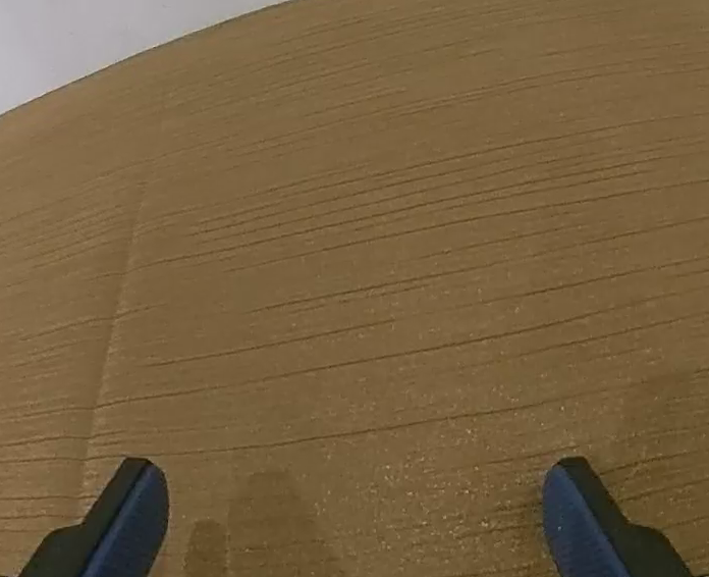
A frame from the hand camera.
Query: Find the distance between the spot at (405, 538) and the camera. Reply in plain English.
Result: 14.5 centimeters.
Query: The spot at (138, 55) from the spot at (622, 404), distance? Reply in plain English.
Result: Around 39.0 centimeters.
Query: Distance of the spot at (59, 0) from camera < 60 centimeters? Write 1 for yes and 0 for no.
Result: 1
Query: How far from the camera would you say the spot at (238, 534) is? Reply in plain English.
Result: That's 15.8 centimeters.
